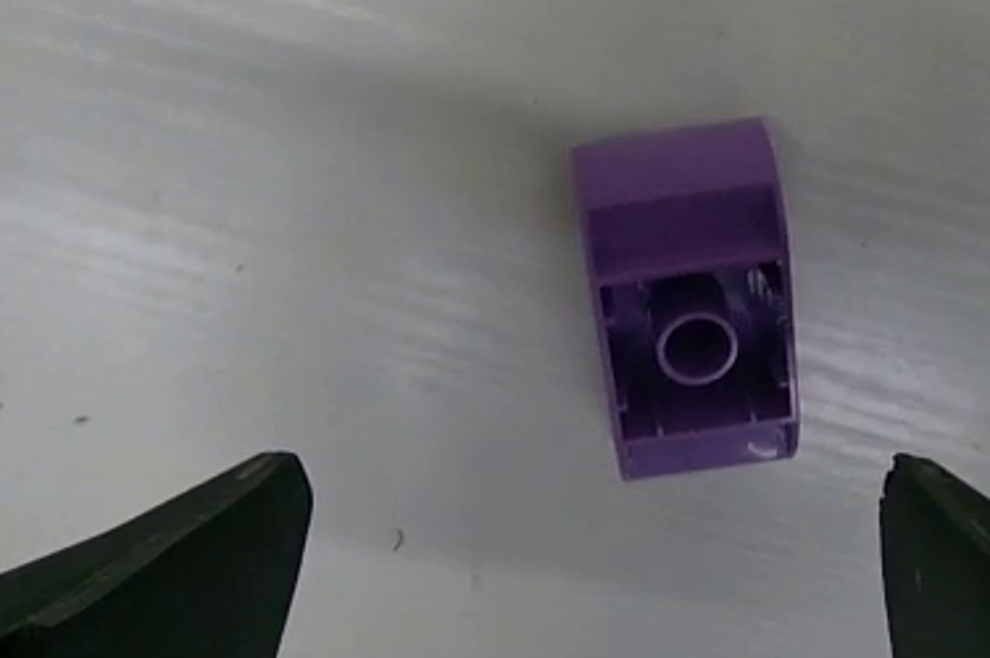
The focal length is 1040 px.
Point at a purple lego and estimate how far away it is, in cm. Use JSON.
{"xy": [680, 206], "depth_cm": 15.8}
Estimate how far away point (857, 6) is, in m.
0.164
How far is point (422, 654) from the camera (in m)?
0.223
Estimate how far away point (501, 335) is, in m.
0.188
